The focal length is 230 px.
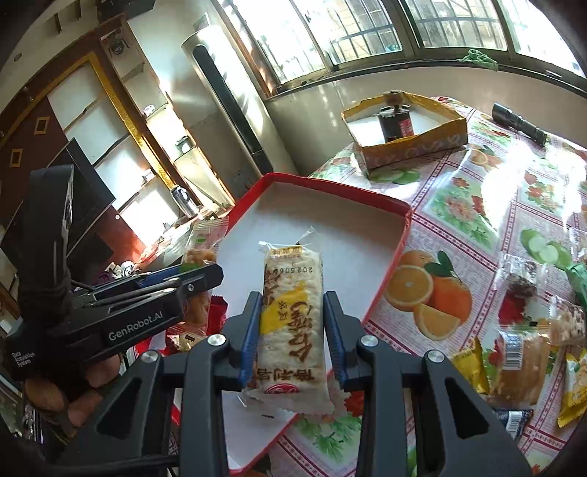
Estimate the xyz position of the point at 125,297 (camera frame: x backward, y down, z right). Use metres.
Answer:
(-0.093, 0.029, -0.087)

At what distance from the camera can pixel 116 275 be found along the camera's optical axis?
1.507 m

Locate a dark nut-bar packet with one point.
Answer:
(517, 279)

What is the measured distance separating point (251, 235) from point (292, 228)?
54 millimetres

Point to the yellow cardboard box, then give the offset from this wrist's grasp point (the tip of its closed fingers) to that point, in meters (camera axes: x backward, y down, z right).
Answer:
(407, 143), offset (-0.129, -0.171, 0.159)

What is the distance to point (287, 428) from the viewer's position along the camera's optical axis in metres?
0.121

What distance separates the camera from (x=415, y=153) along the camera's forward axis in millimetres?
271

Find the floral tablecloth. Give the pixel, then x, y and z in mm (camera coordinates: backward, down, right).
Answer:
(477, 206), at (-197, -43, 220)

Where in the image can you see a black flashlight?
(517,121)

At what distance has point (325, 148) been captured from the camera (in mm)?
1773

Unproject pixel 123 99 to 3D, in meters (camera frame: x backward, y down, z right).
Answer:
(-1.166, -1.158, -1.359)

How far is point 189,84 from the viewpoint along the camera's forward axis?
143.3 centimetres

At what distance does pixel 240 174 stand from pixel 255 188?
192.3 centimetres

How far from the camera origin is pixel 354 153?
14.27 inches

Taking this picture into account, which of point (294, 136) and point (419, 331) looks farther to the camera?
point (294, 136)

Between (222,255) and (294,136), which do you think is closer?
(222,255)

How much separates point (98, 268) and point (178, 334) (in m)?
2.078

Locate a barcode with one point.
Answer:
(512, 353)

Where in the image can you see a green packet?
(580, 283)

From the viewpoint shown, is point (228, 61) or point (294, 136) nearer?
point (228, 61)

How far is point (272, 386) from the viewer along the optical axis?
85 millimetres

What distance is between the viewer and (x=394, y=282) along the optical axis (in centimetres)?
18.4

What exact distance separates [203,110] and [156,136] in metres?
0.462
